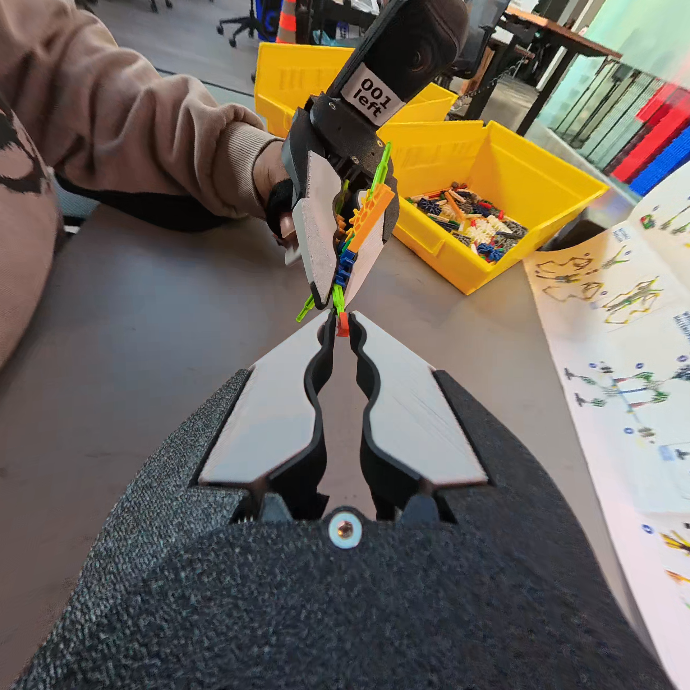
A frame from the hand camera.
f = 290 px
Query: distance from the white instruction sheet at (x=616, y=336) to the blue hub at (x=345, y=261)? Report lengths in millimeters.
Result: 351mm.
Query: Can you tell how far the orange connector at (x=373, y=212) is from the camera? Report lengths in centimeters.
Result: 15.6cm.
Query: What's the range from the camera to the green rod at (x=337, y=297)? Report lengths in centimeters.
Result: 16.4cm.
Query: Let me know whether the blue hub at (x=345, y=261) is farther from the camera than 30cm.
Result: No.
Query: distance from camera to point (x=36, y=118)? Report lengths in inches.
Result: 9.7in.
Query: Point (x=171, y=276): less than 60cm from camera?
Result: Yes.
